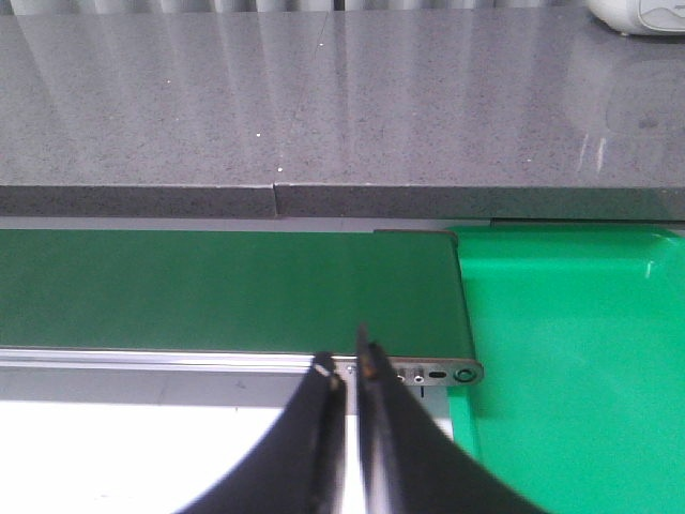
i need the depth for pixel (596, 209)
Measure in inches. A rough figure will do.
21
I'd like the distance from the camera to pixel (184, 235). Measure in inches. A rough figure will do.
20
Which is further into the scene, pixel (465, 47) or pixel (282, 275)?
pixel (465, 47)
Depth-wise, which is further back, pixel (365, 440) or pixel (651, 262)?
pixel (651, 262)
